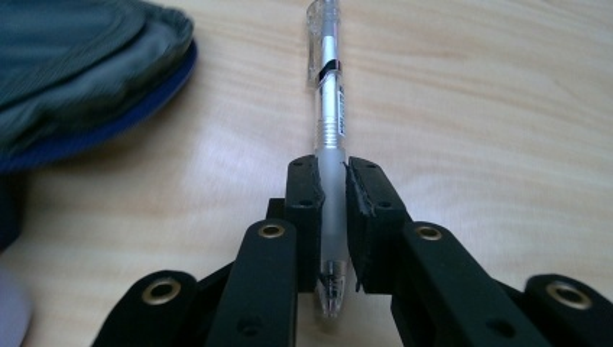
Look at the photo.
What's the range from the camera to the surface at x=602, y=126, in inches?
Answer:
I'd say 5.5 inches.
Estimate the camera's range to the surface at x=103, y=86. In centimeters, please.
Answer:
Maybe 8.8 centimeters.
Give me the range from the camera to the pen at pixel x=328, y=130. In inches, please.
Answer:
I'd estimate 4.1 inches.
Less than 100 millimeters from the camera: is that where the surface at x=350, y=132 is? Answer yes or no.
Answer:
no
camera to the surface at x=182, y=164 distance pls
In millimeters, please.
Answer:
The depth is 118 millimeters.
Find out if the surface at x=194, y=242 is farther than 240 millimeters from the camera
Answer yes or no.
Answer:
no
